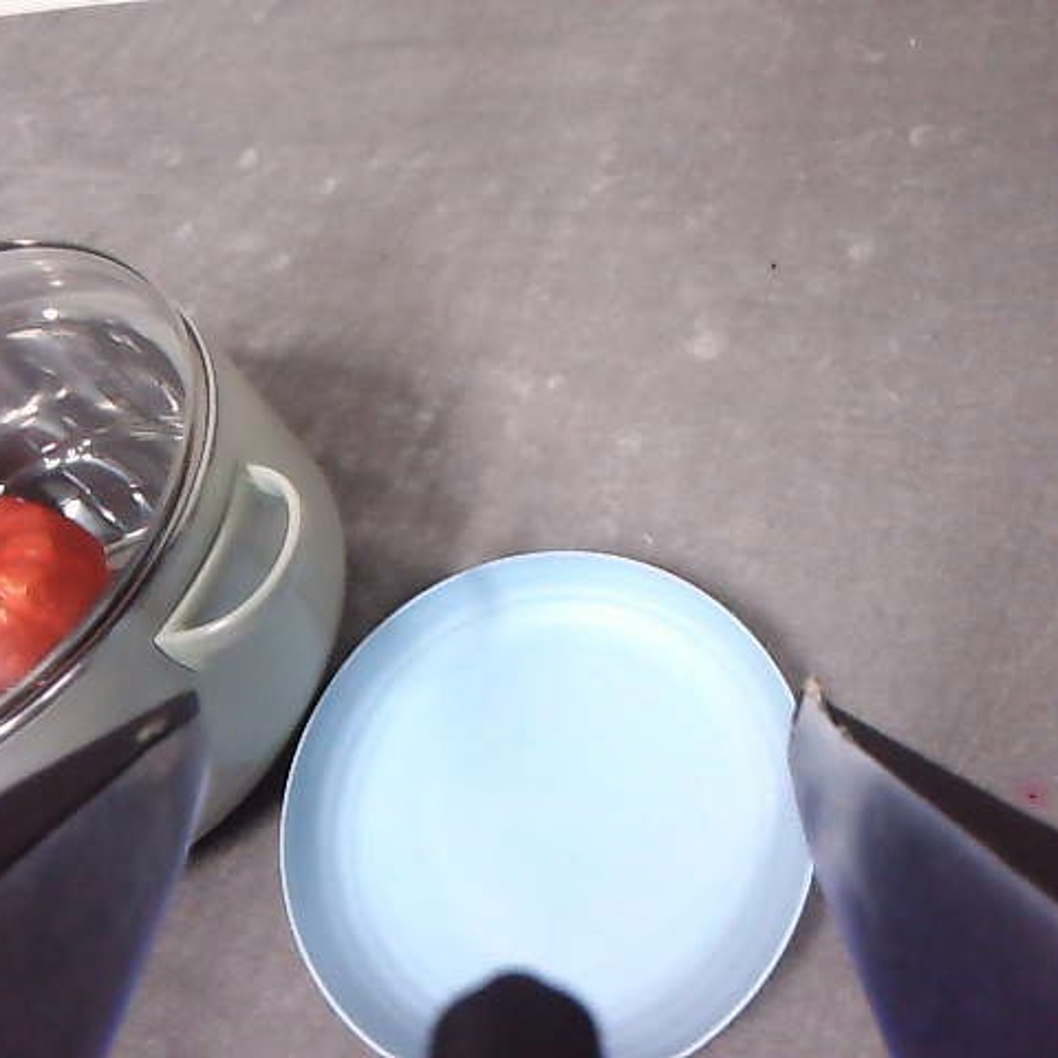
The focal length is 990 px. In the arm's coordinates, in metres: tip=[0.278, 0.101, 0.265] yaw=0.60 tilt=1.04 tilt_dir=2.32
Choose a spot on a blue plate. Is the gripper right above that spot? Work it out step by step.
Blue plate: at (538, 783)
Spot straight below the gripper: (674, 1051)
Offset right in the picture ≈ -0.042 m
Offset up in the picture ≈ 0.092 m
Picture right, in the arm's axes = (cos(yaw), sin(yaw)) = (cos(0.60), sin(0.60)) = (0.825, 0.565)
Picture up, in the arm's axes = (-sin(yaw), cos(yaw)) = (-0.565, 0.825)
Move = offset right · picture right + offset up · picture up = -0.042 · (0.825, 0.565) + 0.092 · (-0.565, 0.825) = (-0.087, 0.052) m
Goal = tip + move = (0.278, 0.101) + (-0.087, 0.052) = (0.191, 0.153) m
Distance to move = √((-0.087)² + 0.052²) = 0.101 m
Lined up (within 0.02 m)? 0.101 ≥ 0.02, so no
